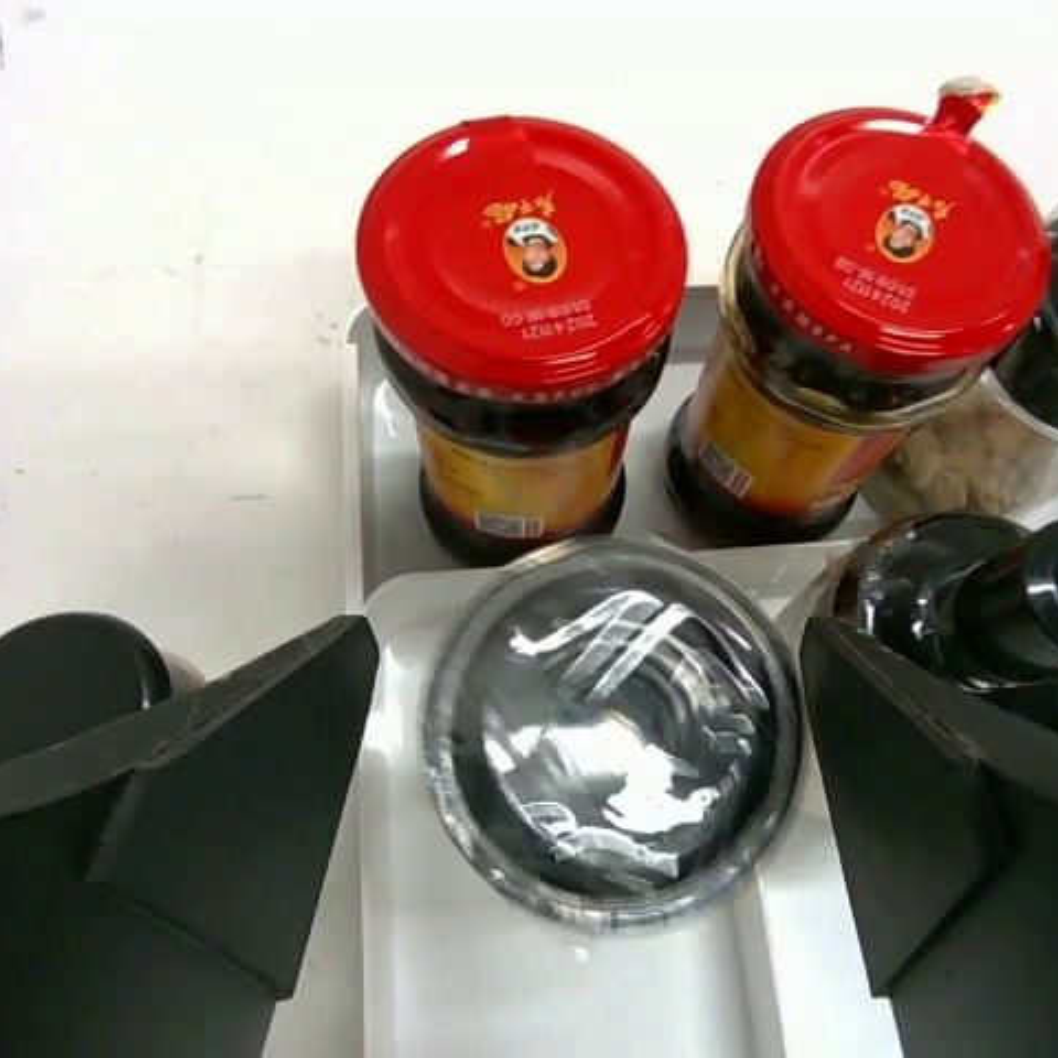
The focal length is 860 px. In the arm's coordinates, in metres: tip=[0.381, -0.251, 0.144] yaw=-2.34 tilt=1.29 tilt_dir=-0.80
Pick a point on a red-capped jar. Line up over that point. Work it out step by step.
Red-capped jar: pixel (523, 247)
Going straight down, the gripper lands at: (584, 636)
Offset right in the image: about -0.014 m
Offset up in the image: about 0.075 m
Image right, in the arm's axes = (cos(yaw), sin(yaw)) = (cos(-2.34), sin(-2.34)) = (-0.696, -0.718)
Image up, in the arm's axes = (-sin(yaw), cos(yaw)) = (0.718, -0.696)
Move = offset right * image right + offset up * image up = -0.014 * (-0.696, -0.718) + 0.075 * (0.718, -0.696) = (0.064, -0.042) m
New position = tip + move = (0.381, -0.251) + (0.064, -0.042) = (0.445, -0.293) m
Distance to move = sqrt(0.064^2 + (-0.042)^2) = 0.077 m
Lined up already (within 0.02 m)? 0.077 >= 0.02, so no
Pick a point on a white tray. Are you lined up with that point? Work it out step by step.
White tray: pixel (757, 979)
Going straight down, the gripper lands at: (584, 636)
Offset right in the image: about 0.062 m
Offset up in the image: about -0.063 m
Image right, in the arm's axes = (cos(yaw), sin(yaw)) = (cos(-2.34), sin(-2.34)) = (-0.696, -0.718)
Image up, in the arm's axes = (-sin(yaw), cos(yaw)) = (0.718, -0.696)
Move = offset right * image right + offset up * image up = 0.062 * (-0.696, -0.718) + (-0.063) * (0.718, -0.696) = (-0.088, -0.001) m
New position = tip + move = (0.381, -0.251) + (-0.088, -0.001) = (0.293, -0.252) m
Distance to move = sqrt((-0.088)^2 + (-0.001)^2) = 0.088 m
Lined up (within 0.02 m)? 0.088 >= 0.02, so no
